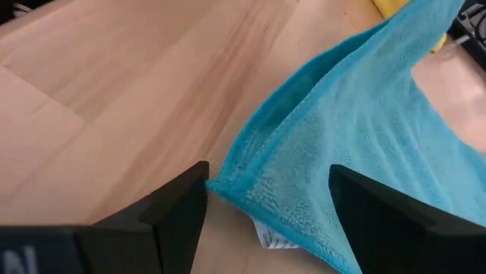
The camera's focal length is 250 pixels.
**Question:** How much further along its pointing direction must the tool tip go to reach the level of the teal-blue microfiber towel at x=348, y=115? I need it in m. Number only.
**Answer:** 0.068

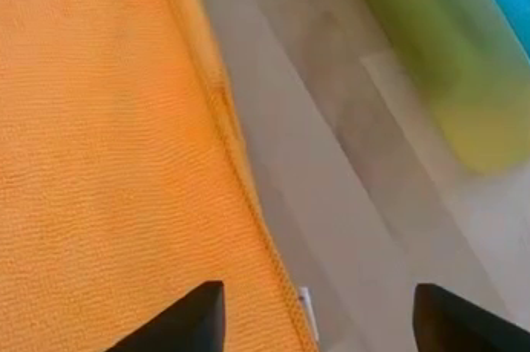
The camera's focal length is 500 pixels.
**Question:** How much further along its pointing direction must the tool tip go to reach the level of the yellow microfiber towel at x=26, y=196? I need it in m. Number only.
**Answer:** 0.077

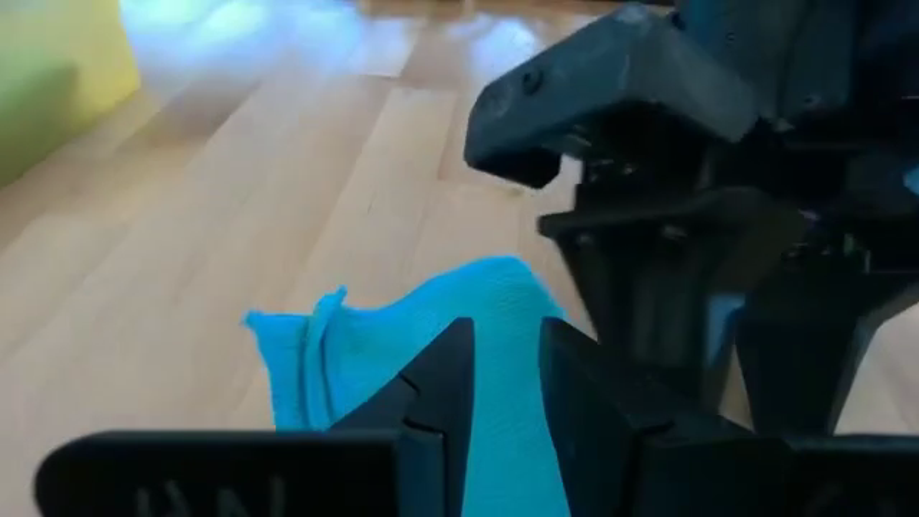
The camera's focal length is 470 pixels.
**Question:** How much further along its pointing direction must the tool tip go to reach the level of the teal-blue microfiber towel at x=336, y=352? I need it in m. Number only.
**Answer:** 0.054

